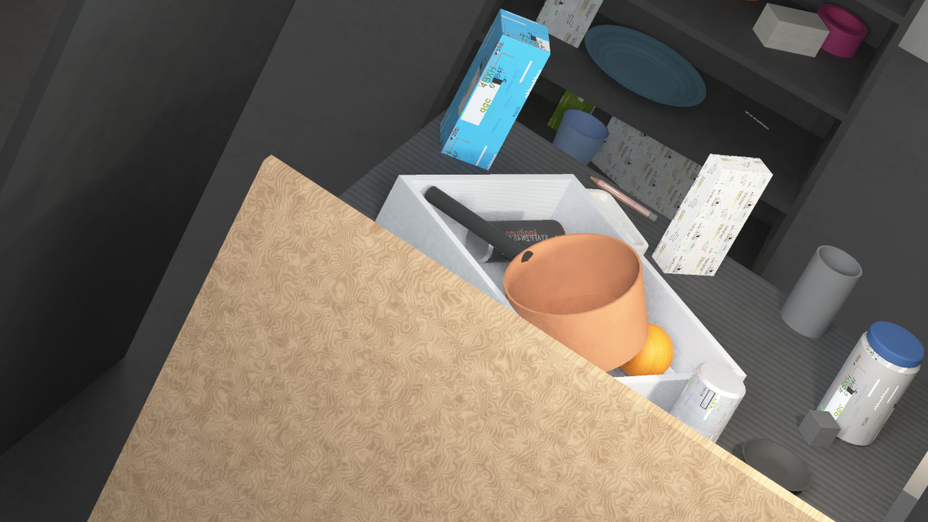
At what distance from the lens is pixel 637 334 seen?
3.99 meters

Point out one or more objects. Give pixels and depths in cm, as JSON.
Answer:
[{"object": "pot", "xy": [570, 287], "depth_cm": 410.4}, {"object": "jar", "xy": [872, 381], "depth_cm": 416.1}]

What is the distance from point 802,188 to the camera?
5752 millimetres

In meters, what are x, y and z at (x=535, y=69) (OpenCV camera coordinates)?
(0.093, -0.251, 4.302)

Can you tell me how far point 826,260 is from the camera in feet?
14.46

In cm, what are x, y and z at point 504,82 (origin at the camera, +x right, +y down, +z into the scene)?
(5.4, -23.4, 431.1)

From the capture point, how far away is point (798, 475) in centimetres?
408.4

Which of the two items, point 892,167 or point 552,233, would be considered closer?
point 552,233

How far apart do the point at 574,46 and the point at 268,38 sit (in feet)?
4.56

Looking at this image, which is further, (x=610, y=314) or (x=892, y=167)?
(x=892, y=167)

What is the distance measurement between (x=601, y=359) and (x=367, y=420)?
32.9 centimetres

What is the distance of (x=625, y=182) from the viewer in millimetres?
6001

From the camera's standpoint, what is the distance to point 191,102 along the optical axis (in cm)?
442.7

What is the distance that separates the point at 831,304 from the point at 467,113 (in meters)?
0.55

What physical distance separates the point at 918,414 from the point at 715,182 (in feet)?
1.36

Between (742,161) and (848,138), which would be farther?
(848,138)

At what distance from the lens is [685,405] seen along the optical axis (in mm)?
3964

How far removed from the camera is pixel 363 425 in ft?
12.51
